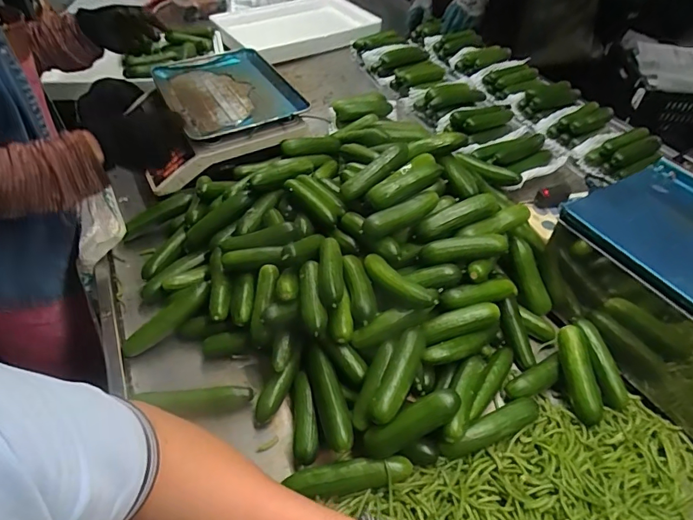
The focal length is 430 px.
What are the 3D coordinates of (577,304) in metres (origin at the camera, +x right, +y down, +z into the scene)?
(0.316, 0.061, 0.594)

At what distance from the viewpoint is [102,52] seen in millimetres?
830

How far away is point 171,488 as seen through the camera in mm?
310

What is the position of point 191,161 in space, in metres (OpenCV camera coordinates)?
(-0.274, -0.175, 0.770)

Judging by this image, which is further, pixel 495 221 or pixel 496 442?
pixel 495 221

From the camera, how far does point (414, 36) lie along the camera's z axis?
121.0 cm

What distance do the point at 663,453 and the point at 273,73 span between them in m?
0.873

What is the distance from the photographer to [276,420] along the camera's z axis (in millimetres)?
524

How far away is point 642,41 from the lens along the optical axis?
53.36 inches

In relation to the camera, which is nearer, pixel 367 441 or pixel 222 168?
pixel 367 441

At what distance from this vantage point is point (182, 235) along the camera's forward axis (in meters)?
0.698

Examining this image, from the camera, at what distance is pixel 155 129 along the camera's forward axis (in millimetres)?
707

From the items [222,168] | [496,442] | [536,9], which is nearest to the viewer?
[496,442]

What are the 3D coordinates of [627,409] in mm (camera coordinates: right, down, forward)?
(337, 179, 521)

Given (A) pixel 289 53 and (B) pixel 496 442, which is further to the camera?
(A) pixel 289 53

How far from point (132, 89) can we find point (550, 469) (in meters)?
1.078

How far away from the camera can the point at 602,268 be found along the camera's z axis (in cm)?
63.2

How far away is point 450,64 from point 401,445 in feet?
3.259

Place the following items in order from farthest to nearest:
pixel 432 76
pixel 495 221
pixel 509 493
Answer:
pixel 432 76, pixel 495 221, pixel 509 493

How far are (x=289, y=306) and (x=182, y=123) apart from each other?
368 mm

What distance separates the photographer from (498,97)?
1001 mm

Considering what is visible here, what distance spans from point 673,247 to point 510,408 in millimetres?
256

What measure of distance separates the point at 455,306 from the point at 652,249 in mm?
225
